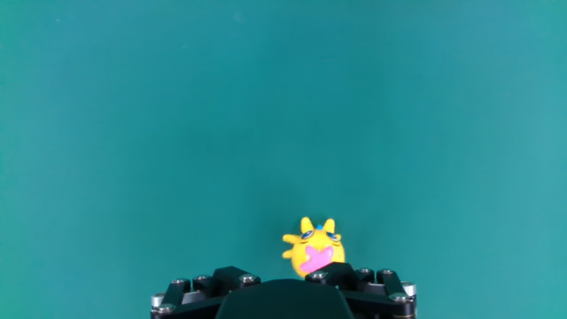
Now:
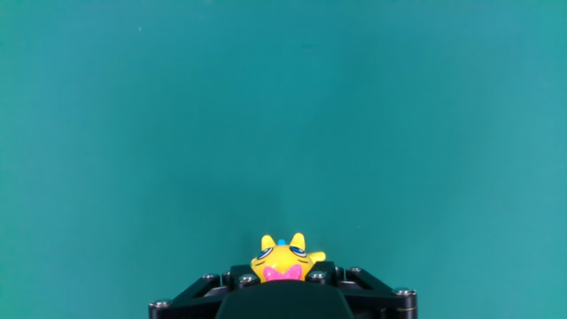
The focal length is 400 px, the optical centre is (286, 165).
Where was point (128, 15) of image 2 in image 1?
[183, 35]
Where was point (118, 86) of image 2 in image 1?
[179, 98]
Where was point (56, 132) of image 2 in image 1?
[129, 139]
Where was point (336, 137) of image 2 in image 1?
[363, 134]
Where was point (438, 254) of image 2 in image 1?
[445, 223]
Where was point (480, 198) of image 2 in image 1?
[477, 177]
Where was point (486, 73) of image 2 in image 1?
[480, 77]
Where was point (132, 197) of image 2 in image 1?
[199, 190]
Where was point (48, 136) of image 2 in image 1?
[122, 142]
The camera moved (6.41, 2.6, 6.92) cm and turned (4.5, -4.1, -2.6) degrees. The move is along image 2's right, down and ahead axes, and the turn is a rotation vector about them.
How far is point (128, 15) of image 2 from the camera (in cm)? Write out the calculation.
In image 1: (183, 35)
Lens distortion: small
With the camera's turn undone = (183, 35) rotated by (-4.5, 4.1, 2.6) degrees = (220, 67)
Parallax in x = 220 − 128 = 92 px
Pixels from centre = 220 − 286 = -66 px
Depth = (focal length × move right − pixels from centre × move ahead) / parallax = (400 × 6.41 − (-66) × 6.92) / 92 = (2564 − (-456.72)) / 92 = 3020.72 / 92 = 32.8 cm
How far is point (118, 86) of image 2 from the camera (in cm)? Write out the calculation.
In image 1: (179, 98)
Lens distortion: small
With the camera's turn undone = (179, 98) rotated by (-4.5, 4.1, 2.6) degrees = (212, 127)
Parallax in x = 212 − 118 = 94 px
Pixels from centre = 212 − 286 = -74 px
Depth = (focal length × move right − pixels from centre × move ahead) / parallax = (400 × 6.41 − (-74) × 6.92) / 94 = (2564 − (-512.08)) / 94 = 3076.08 / 94 = 32.7 cm
